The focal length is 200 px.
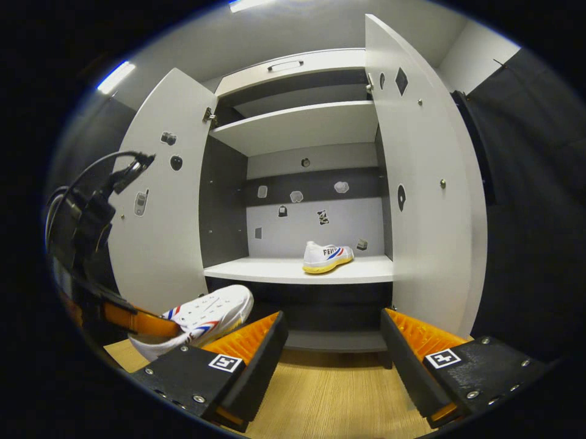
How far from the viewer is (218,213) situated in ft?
2.02

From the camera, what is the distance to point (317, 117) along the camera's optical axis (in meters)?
0.48

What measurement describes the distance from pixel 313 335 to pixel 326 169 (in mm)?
620

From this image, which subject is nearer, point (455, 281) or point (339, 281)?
point (455, 281)

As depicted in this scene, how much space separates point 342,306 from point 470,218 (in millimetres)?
592

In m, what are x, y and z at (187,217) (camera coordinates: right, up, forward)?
(-0.288, 0.008, 0.467)

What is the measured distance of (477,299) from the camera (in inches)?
3.08

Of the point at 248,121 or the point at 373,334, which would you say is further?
the point at 248,121

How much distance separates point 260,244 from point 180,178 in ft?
1.41

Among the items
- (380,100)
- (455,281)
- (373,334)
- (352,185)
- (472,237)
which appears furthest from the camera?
(352,185)

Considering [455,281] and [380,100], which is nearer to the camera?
[455,281]

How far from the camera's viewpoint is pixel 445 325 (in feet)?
0.35

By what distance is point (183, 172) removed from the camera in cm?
45.0

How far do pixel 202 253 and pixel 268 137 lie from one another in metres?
0.47

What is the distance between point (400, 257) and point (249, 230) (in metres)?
0.61

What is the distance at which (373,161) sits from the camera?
2.091ft

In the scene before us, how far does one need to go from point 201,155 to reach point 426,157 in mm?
569

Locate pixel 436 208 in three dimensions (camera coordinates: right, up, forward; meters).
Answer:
(0.132, 0.013, 0.146)

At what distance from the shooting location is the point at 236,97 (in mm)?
551

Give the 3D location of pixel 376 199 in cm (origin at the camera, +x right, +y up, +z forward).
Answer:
(29.2, 8.4, 63.3)

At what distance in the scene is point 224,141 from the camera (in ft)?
2.00

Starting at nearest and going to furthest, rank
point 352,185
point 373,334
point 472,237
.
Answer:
point 472,237 → point 373,334 → point 352,185

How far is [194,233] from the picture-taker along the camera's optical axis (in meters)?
0.49
